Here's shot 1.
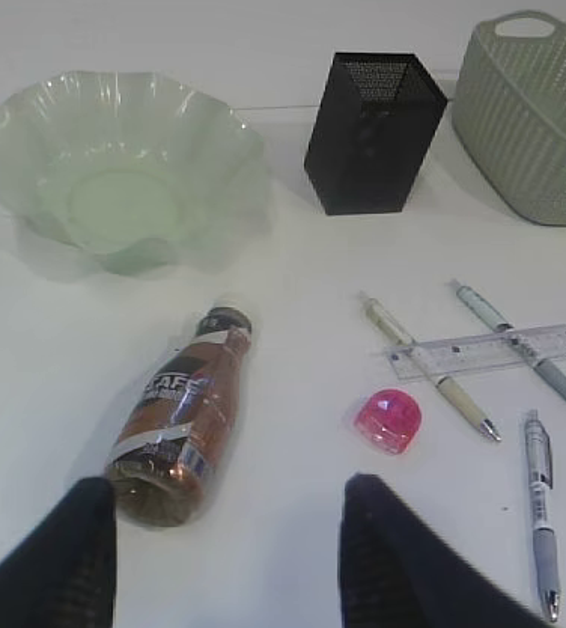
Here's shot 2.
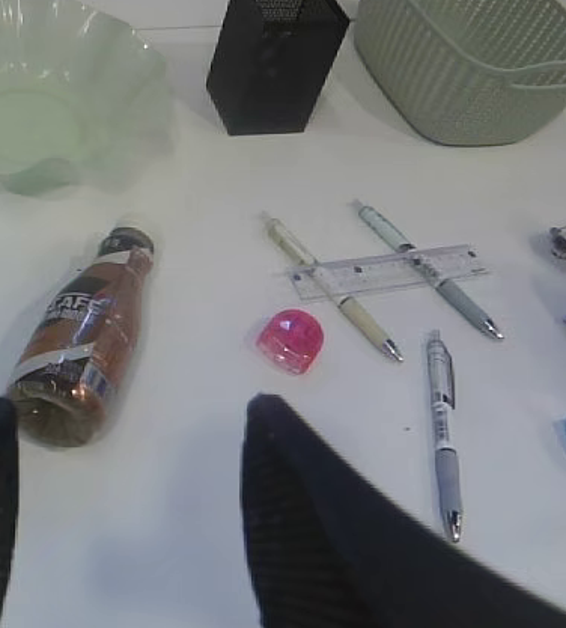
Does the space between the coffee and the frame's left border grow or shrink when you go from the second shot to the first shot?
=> grow
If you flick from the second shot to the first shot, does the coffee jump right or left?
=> right
